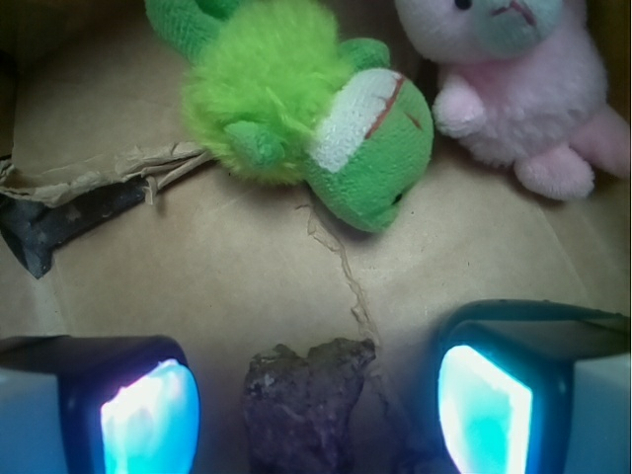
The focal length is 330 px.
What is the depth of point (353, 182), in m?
0.074
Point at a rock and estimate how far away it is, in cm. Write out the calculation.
Position in the image: (299, 400)
Endpoints: (243, 406), (354, 406)
Size in pixels = 354 - 243 = 111 px
Actual size ≈ 2.5 cm
Distance = focal length · actual size / size in pixels = 330 · 2.5 / 111 = 7.4 cm
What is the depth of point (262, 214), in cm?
10.4
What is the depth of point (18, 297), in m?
0.112
